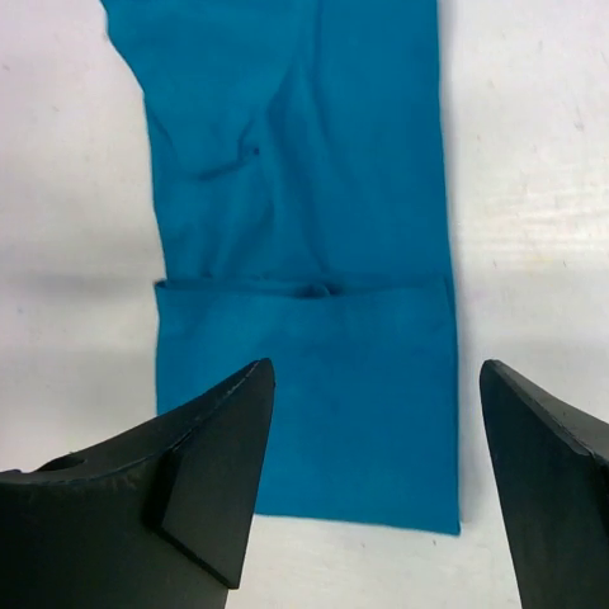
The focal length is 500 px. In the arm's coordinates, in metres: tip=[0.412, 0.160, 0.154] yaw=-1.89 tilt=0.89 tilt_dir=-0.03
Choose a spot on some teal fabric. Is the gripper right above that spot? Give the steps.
Teal fabric: pixel (292, 111)
Going straight down, the gripper lands at: (460, 336)
Gap right in the image ≈ -0.097 m
Gap up in the image ≈ 0.132 m
Image right, in the arm's axes = (cos(yaw), sin(yaw)) = (cos(-1.89), sin(-1.89)) = (-0.314, -0.949)
Image up, in the arm's axes = (-sin(yaw), cos(yaw)) = (0.949, -0.314)
Move = gap right × image right + gap up × image up = -0.097 × (-0.314, -0.949) + 0.132 × (0.949, -0.314) = (0.156, 0.051) m
Goal = tip + move = (0.412, 0.160) + (0.156, 0.051) = (0.568, 0.211) m
Length of the move = √(0.156² + 0.051²) = 0.164 m
Lined up (within 0.02 m)? 0.164 ≥ 0.02, so no
